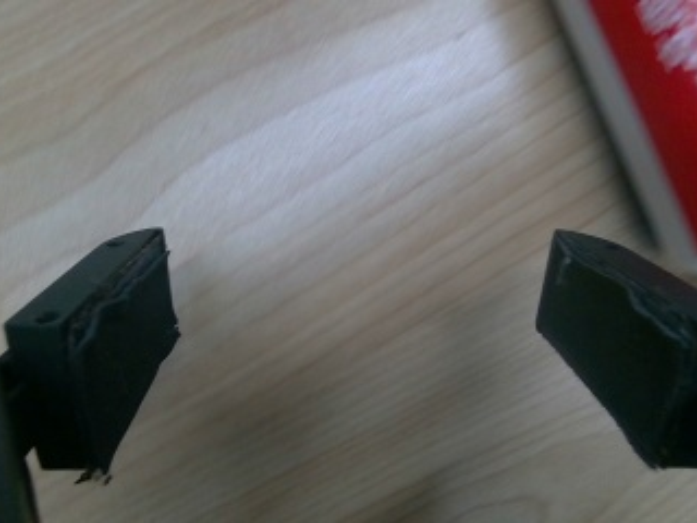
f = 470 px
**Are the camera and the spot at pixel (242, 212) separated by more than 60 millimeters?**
yes

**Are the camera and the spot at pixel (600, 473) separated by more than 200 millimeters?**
no

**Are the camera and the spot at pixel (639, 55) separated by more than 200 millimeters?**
no

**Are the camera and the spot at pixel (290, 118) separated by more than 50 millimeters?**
yes

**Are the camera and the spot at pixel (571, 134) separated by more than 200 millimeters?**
no

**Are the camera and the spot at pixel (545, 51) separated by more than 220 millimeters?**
no

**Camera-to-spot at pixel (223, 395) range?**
117 millimeters

